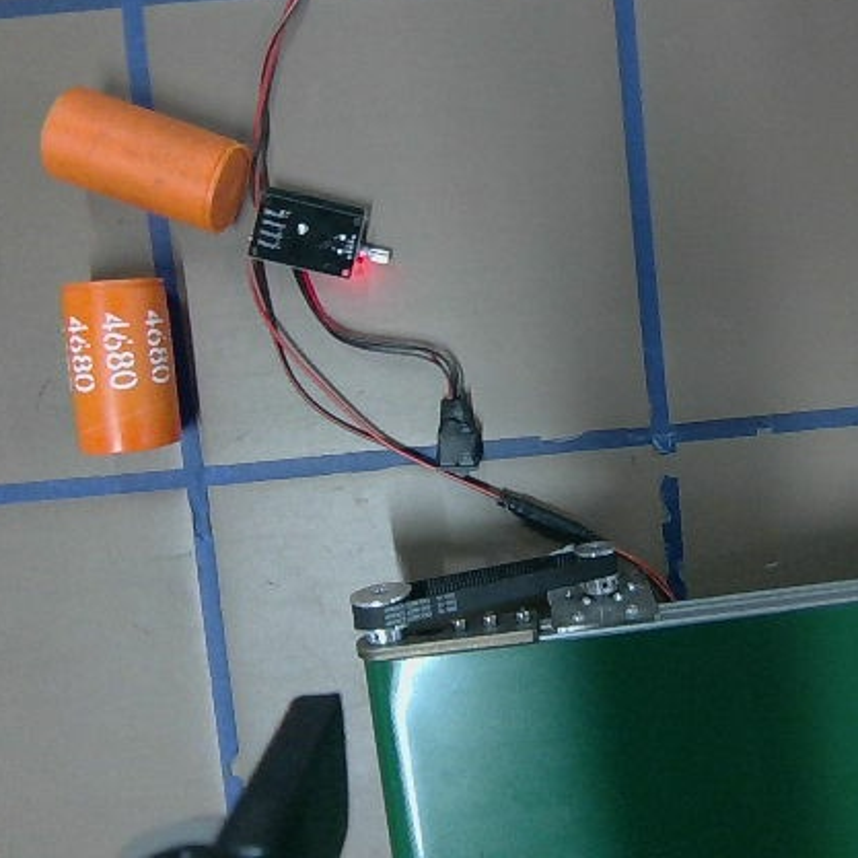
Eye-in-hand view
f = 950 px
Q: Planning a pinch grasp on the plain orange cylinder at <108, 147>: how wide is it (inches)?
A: 1.7in
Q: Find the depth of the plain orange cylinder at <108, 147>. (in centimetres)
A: 42.5cm
